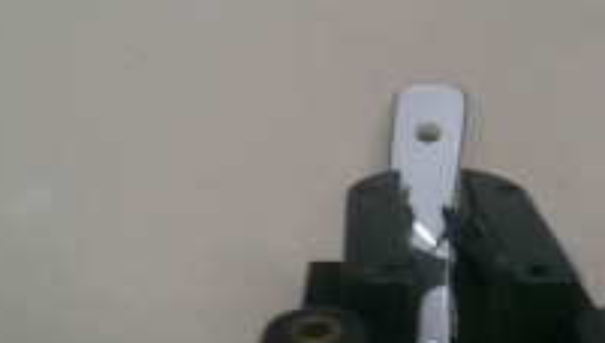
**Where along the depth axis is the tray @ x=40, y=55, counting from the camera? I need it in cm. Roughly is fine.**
19 centimetres.

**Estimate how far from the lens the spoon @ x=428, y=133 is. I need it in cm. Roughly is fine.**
16 centimetres.

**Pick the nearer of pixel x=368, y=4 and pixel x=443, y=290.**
Pixel x=443, y=290.

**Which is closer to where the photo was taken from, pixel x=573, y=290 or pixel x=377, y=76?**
Pixel x=573, y=290.

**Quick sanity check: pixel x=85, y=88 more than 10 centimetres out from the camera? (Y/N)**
Y.

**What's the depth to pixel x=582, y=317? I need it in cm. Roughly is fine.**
7 centimetres.

